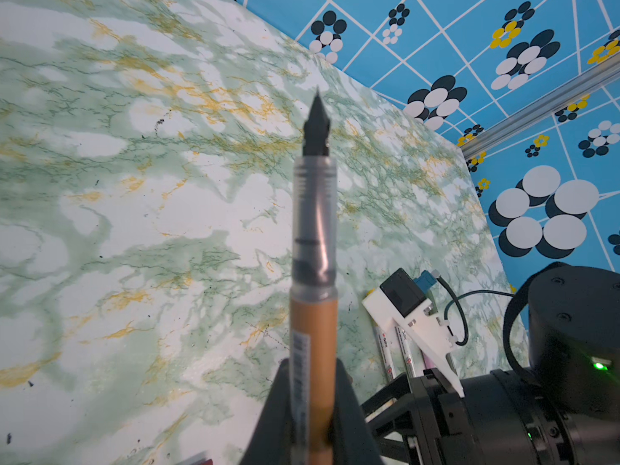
Q1. Could you work out the distance between pixel (472, 65) and the tan pen located at (314, 326)? Answer in inches. Answer in JSON.
A1. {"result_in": 29.3}

Q2. I want to know how far pixel (197, 243) is from pixel (501, 118). Answer in inches. Answer in JSON.
A2. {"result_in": 33.8}

Q3. Which is farther from the spot the photo was taken from, pixel (429, 66) or pixel (501, 118)? Answer in JSON.
A3. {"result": "pixel (501, 118)"}

Q4. Which is farther out, pixel (388, 3) or the tan pen located at (314, 326)? Answer in JSON.
A4. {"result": "pixel (388, 3)"}

Q5. Tell me how far it is between pixel (608, 246) and pixel (388, 3). Answer in inches. Answer in JSON.
A5. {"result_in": 25.8}

Q6. how far behind pixel (197, 243), depth-wise, is pixel (472, 65)? Answer in inches. Answer in JSON.
A6. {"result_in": 13.4}

Q7. I want to know how far pixel (192, 213) is from pixel (429, 66). Answer in inches. Answer in JSON.
A7. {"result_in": 23.2}

